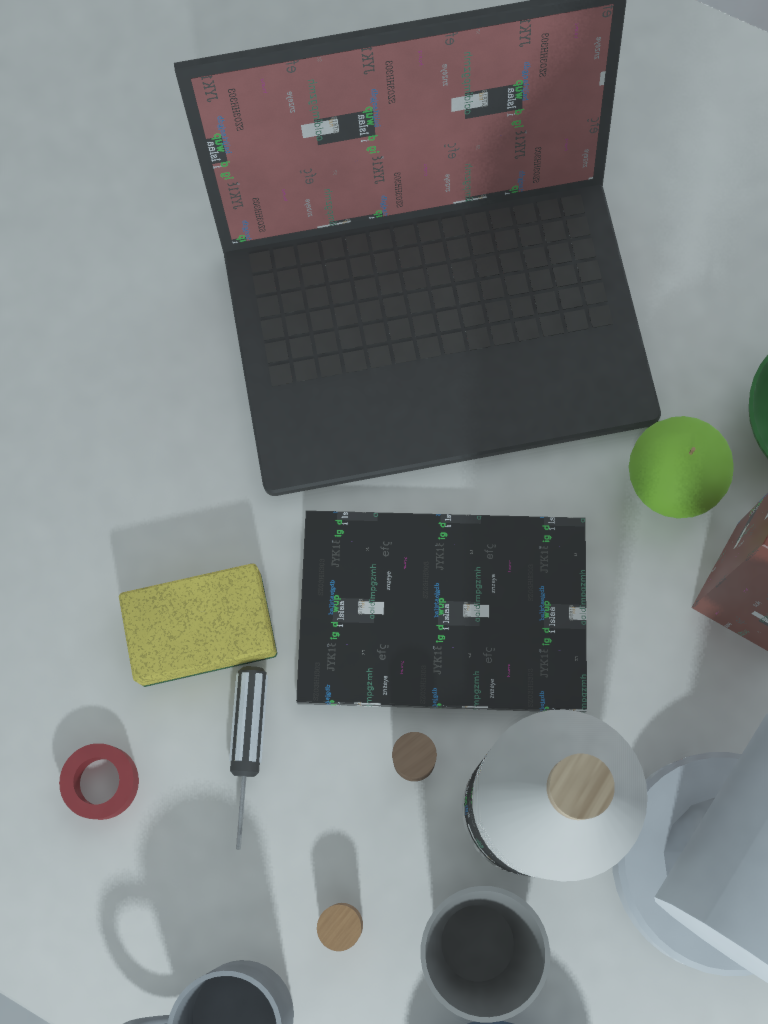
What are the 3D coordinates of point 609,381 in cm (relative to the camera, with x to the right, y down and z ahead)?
(16.9, -9.8, 96.5)

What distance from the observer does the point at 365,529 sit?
93.9cm

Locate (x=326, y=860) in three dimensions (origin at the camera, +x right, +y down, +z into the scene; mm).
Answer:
(-40, 242, 892)

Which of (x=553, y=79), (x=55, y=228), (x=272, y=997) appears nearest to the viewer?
(x=272, y=997)

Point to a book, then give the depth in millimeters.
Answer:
[443, 611], 922 millimeters

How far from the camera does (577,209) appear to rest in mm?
1002

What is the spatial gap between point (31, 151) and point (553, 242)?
16.78 inches

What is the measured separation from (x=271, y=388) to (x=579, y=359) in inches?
9.18

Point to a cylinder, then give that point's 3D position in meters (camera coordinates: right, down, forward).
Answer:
(414, 756), at (0.020, 0.163, 0.857)

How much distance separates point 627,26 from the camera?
1058mm

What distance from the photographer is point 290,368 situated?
3.194 feet

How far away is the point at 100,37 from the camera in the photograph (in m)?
1.065

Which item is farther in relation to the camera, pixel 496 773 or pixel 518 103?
pixel 518 103

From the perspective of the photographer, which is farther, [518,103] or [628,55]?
[628,55]

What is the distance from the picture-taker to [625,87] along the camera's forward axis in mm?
1043

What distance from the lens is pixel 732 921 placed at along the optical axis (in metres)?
0.642

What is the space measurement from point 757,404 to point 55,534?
1.734 feet

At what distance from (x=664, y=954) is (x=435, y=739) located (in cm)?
21.1

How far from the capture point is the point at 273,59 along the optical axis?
2.768 feet
